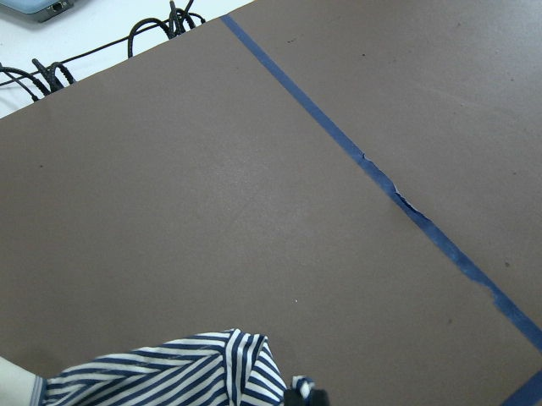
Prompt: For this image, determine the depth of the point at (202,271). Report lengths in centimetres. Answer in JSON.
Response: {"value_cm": 26.3}

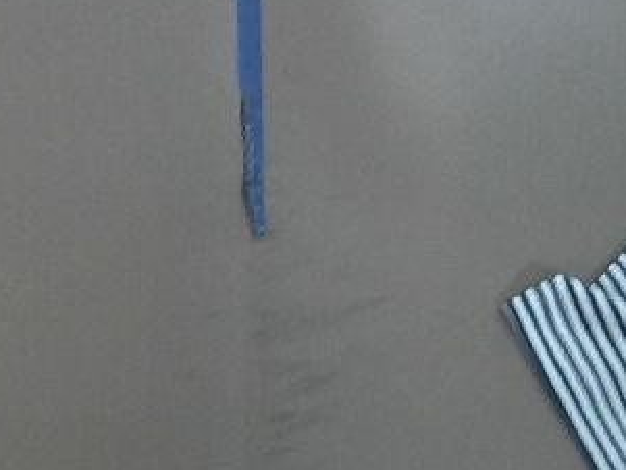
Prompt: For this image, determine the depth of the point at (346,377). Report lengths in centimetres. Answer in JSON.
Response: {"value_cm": 29.5}

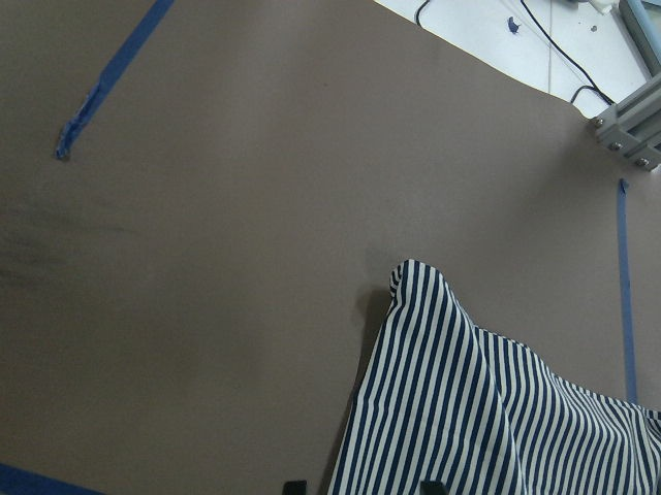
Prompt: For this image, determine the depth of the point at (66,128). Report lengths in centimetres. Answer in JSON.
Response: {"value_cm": 26.3}

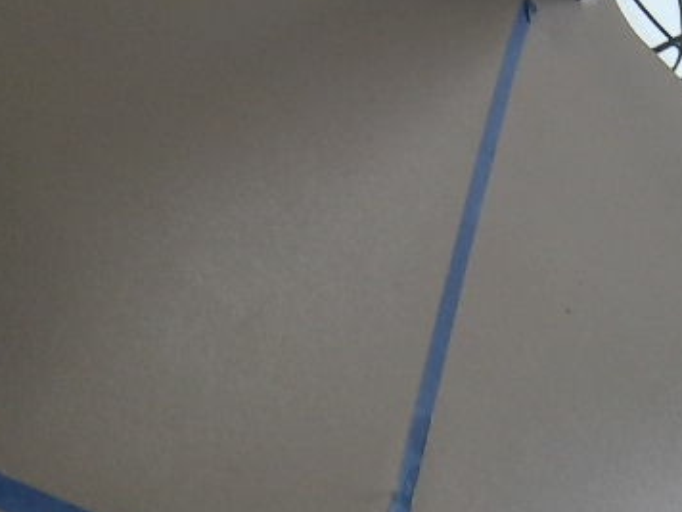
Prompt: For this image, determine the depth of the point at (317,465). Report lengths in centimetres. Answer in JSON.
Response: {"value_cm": 32.1}

